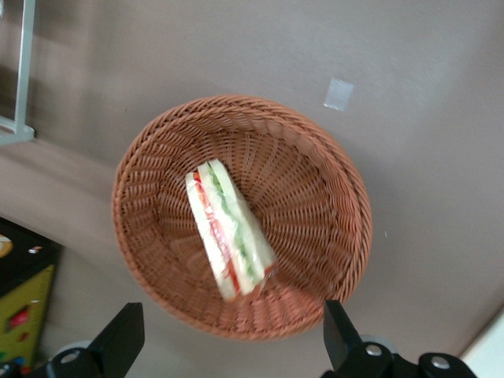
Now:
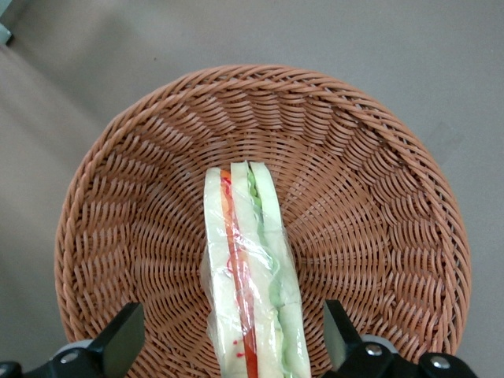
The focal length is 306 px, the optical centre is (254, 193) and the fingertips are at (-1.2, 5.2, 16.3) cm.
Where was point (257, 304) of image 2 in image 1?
[229, 248]
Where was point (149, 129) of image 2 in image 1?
[140, 164]
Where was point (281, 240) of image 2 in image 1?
[237, 208]
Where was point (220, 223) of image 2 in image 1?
[201, 208]
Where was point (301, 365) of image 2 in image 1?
[257, 272]
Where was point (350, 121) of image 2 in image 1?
[256, 116]
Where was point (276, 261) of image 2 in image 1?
[235, 222]
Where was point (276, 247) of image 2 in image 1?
[235, 213]
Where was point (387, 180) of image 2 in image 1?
[301, 141]
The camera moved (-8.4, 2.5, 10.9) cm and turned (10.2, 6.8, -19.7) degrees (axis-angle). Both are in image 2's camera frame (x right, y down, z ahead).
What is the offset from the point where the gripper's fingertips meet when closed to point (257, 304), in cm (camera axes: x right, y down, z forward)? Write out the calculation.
Same point in image 1: (229, 248)
Lens distortion: small
Without the rotation = (229, 248) rotated by (-10.2, -6.8, 19.7) degrees = (162, 288)
Disparity in x = 162 - 257 = -95 px
Pixels from centre = 162 - 254 = -92 px
Depth = (focal length * move right - pixels from centre * move ahead) / disparity = (306 * (-8.4) - (-92) * 10.9) / (-95) = (-2570.4 - (-1002.8)) / (-95) = -1567.6 / (-95) = 16.5 cm
Right of the camera = (x - centre x) * depth / focal length = (257 - 254) * 16.5 / 306 = 0.2 cm
Down from the camera = (y - centre y) * depth / focal length = (304 - 193) * 16.5 / 306 = 6.0 cm
From the fingertips = (right, down, depth) - fingertips = (0.2, 6.0, 16.5) - (-1.2, 5.2, 16.3) = (1.4, 0.8, 0.2) cm
Between the fingers? yes
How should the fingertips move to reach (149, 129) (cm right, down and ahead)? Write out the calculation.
Same point in image 1: (140, 164)
Lens distortion: small
Without the rotation = (140, 164) rotated by (-10.2, -6.8, 19.7) degrees = (107, 173)
Disparity in y = 173 - 129 = 44 px
Pixels from centre = 173 - 193 = -20 px
Depth = (focal length * move down - pixels from centre * move ahead) / disparity = (306 * 2.5 - (-20) * 10.9) / 44 = (765 - (-218)) / 44 = 983 / 44 = 22.3 cm
Right of the camera = (x - centre x) * depth / focal length = (149 - 254) * 22.3 / 306 = -7.7 cm
Down from the camera = (y - centre y) * depth / focal length = (129 - 193) * 22.3 / 306 = -4.7 cm
From the fingertips = (right, down, depth) - fingertips = (-7.7, -4.7, 22.3) - (-1.2, 5.2, 16.3) = (-6.5, -9.9, 6.0) cm
Between the fingers? no
